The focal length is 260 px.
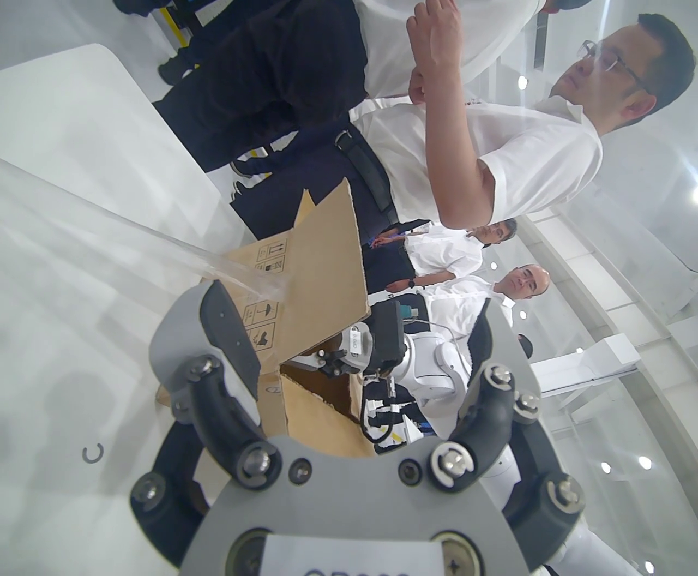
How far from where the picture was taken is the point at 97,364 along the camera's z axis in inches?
9.62

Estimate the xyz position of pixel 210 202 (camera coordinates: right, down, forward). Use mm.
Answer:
(-273, -166, 488)

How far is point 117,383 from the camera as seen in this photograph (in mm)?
257

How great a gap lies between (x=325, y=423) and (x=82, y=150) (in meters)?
0.430

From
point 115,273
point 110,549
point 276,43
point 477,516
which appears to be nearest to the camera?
point 477,516

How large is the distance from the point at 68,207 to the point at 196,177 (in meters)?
0.241

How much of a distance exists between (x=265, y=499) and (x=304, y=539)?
12 mm

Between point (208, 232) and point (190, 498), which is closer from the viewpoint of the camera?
point (190, 498)

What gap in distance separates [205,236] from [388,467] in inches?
19.46

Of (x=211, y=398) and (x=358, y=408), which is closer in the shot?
(x=211, y=398)

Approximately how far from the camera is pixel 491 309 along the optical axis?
111 millimetres

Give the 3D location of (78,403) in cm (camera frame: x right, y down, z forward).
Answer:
(-25.2, 10.5, 22.0)

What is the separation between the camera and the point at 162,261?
13.83 inches

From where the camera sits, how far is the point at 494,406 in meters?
0.071

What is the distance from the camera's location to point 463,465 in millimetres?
56

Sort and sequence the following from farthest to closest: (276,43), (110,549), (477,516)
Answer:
(276,43) → (110,549) → (477,516)

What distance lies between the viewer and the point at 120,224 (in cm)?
30.3

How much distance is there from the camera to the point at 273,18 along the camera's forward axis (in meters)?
0.567

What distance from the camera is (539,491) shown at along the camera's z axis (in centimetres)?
6.0

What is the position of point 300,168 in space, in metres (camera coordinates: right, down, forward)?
(-0.137, -0.308, 0.658)

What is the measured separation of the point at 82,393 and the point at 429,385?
0.407 metres

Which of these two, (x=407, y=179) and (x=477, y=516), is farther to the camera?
(x=407, y=179)

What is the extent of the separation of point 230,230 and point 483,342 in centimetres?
54.0
